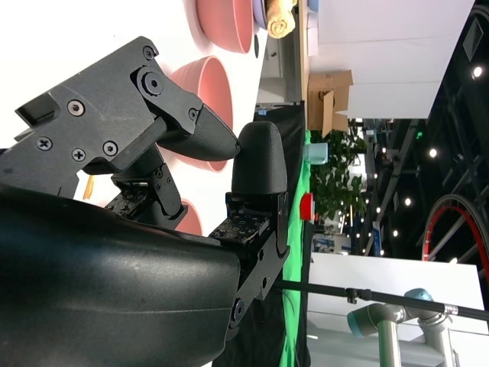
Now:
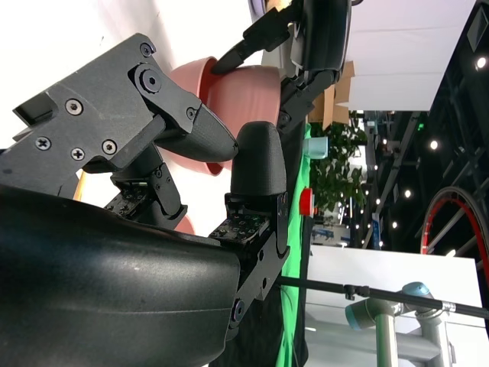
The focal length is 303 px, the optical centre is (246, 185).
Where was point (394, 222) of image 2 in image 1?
[395, 230]
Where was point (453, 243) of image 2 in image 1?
[454, 252]
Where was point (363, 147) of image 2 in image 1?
[362, 156]
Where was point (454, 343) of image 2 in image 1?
[458, 351]
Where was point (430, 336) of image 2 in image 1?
[433, 343]
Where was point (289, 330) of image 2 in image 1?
[292, 335]
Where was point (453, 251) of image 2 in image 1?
[455, 259]
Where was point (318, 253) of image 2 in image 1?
[319, 260]
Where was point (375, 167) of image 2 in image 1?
[375, 176]
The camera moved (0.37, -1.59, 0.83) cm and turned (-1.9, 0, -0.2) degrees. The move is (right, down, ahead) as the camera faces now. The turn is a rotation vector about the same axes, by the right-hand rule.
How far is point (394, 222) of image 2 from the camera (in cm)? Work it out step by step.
Match in image 1: (395, 230)
Lens distortion: small
Corrected for the turn = (395, 230) rotated by (1.9, 0, 0.2) degrees = (394, 220)
Shift in y = 220 − 222 = -2 px, too small to triangulate
Estimated depth ≈ 482.0 cm
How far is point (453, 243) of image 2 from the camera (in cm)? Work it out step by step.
Match in image 1: (454, 252)
Lens distortion: small
Corrected for the turn = (454, 252) rotated by (1.9, 0, 0.2) degrees = (452, 242)
Shift in x = 452 − 453 = -1 px, too small to triangulate
Estimated depth ≈ 406.2 cm
